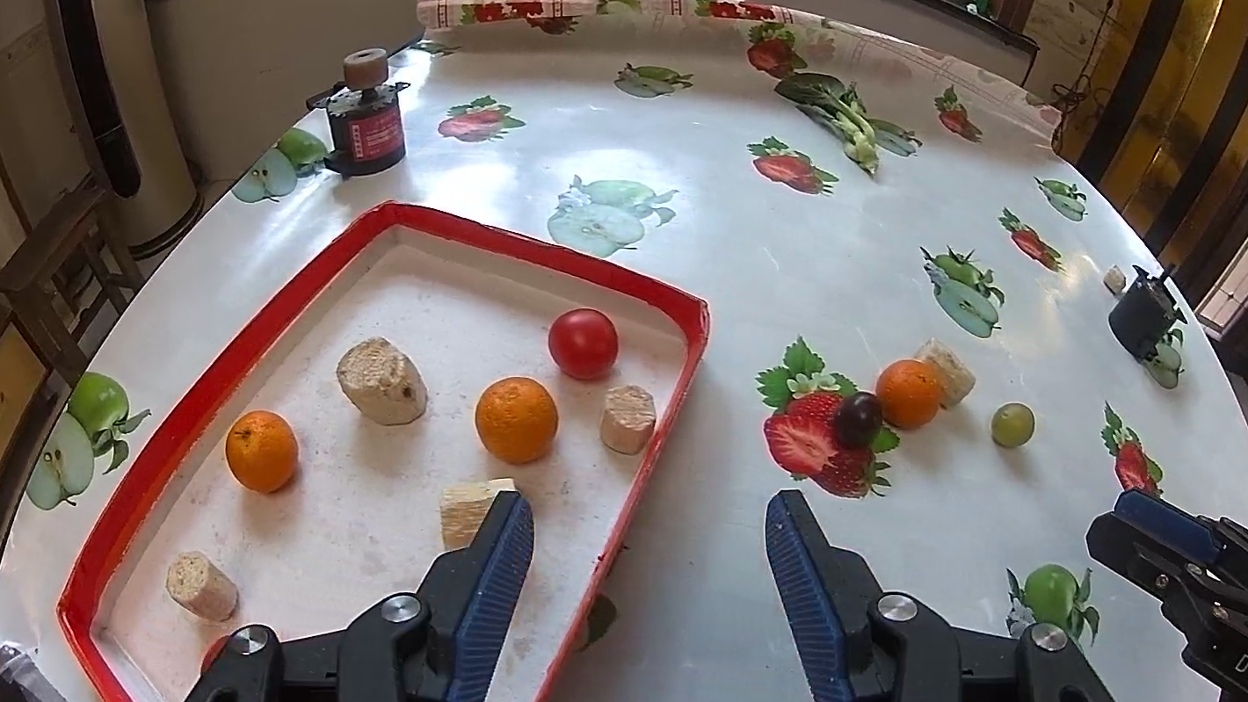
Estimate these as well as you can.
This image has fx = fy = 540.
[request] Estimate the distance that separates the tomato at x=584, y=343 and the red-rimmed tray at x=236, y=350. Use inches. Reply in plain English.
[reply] The distance from the tomato at x=584, y=343 to the red-rimmed tray at x=236, y=350 is 6.9 inches.
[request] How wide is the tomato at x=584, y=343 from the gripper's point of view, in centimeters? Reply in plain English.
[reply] Edge to edge, the tomato at x=584, y=343 spans 3.2 centimeters.
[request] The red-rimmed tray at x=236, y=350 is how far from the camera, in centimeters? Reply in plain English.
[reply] From the lens, the red-rimmed tray at x=236, y=350 is about 21.0 centimeters away.
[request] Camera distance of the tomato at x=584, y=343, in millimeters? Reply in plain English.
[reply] The camera sees the tomato at x=584, y=343 at a depth of 240 millimeters.
